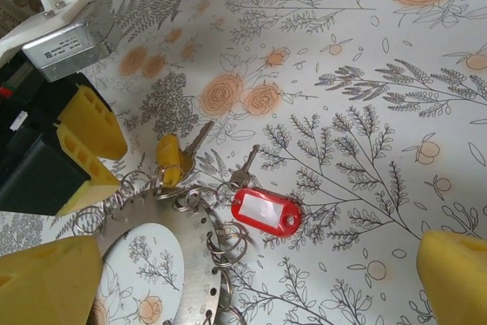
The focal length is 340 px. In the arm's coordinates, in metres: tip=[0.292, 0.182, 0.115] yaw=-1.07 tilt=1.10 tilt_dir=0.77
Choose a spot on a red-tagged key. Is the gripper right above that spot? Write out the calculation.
Red-tagged key: pixel (266, 214)
Where the gripper would land: (352, 293)
Gap right in the picture ≈ -0.045 m
Gap up in the picture ≈ 0.047 m
Picture right, in the arm's axes = (cos(yaw), sin(yaw)) = (cos(-1.07), sin(-1.07)) = (0.480, -0.877)
Picture up, in the arm's axes = (-sin(yaw), cos(yaw)) = (0.877, 0.480)
Move = gap right × picture right + gap up × picture up = -0.045 × (0.480, -0.877) + 0.047 × (0.877, 0.480) = (0.020, 0.062) m
Goal = tip + move = (0.292, 0.182) + (0.020, 0.062) = (0.312, 0.244) m
Length of the move = √(0.020² + 0.062²) = 0.065 m
Lined up (within 0.02 m)? 0.065 ≥ 0.02, so no
